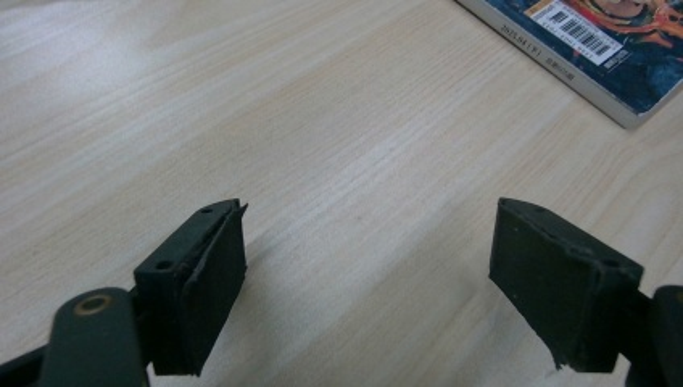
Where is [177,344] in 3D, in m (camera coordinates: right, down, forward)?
(-0.029, 0.027, 0.062)

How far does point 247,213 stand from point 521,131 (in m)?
0.109

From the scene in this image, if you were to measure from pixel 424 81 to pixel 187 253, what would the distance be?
11.8 cm

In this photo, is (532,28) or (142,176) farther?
(532,28)

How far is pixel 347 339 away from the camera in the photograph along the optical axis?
0.101 metres

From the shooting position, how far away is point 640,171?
0.132m

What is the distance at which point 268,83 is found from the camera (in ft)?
0.463

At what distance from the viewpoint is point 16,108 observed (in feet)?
0.423

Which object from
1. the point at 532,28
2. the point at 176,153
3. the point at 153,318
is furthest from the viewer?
the point at 532,28

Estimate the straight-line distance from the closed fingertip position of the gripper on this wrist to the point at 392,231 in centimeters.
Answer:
0.9

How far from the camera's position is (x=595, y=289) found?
6.1 cm

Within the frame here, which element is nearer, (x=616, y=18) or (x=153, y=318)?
(x=153, y=318)

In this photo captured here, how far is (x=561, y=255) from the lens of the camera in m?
0.068

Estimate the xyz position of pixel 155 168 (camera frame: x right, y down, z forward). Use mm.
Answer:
(-65, -9, 122)

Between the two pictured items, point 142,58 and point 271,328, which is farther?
point 142,58

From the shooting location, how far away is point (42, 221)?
0.364 feet

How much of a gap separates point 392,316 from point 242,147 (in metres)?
0.078

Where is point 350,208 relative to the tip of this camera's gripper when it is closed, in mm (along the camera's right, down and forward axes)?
(-7, -2, 6)

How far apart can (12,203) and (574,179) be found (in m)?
0.194

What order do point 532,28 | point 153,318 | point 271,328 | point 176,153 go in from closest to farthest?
point 153,318
point 271,328
point 176,153
point 532,28

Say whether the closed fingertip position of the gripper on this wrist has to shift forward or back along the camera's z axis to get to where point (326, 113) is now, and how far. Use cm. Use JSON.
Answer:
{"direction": "forward", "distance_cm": 2.2}

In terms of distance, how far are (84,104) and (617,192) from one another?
202 millimetres

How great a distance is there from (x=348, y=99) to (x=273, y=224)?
2.35 inches

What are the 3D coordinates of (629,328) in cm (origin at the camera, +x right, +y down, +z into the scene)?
(5.0, 2.3, 6.0)

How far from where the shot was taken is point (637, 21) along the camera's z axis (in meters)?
0.158

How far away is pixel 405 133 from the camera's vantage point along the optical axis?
134mm

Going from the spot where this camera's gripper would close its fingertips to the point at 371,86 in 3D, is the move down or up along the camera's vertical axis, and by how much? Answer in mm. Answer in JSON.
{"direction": "up", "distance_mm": 52}
